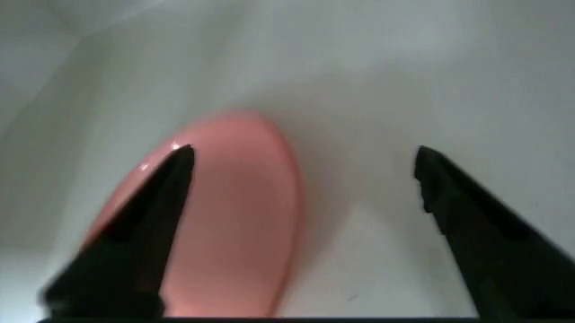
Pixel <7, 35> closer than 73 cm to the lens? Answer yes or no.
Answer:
yes
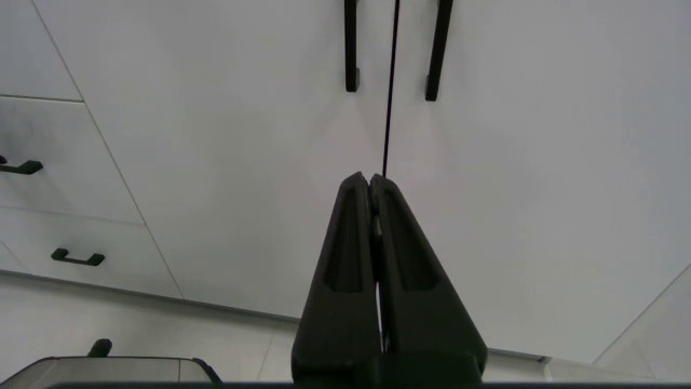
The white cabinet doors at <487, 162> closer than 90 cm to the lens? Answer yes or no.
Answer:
yes
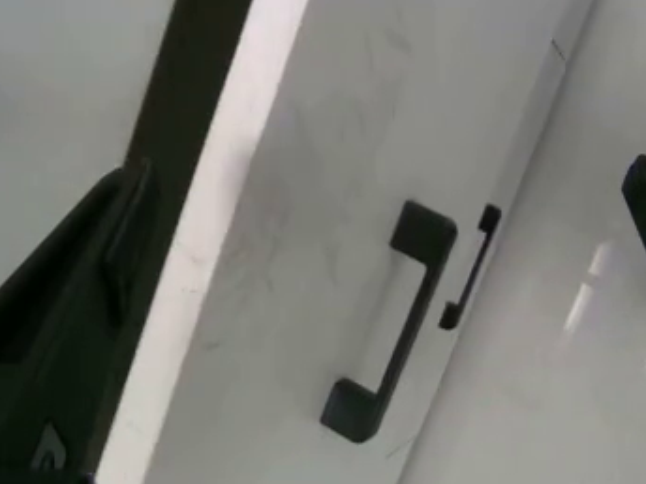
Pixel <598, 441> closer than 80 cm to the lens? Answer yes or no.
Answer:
yes
